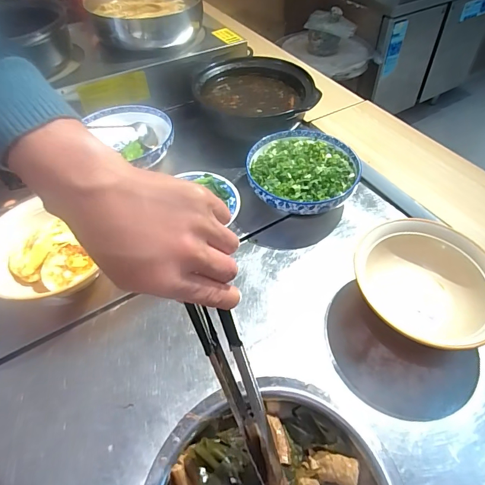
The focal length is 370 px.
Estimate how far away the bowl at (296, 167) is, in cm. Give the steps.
Edges: (246, 172), (361, 172)
True span ≈ 23.4 cm
Span in the image = 361 - 246 = 115 px
Distance = focal length × true span / span in the image = 370 × 23.4 / 115 = 75.3 cm
